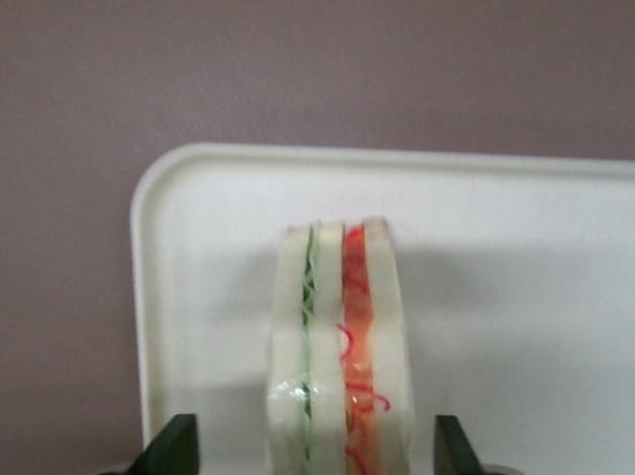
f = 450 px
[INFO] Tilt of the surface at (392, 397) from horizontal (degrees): 28°
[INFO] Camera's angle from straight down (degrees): 5°
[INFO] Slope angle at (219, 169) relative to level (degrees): 3°
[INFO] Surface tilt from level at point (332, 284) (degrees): 60°
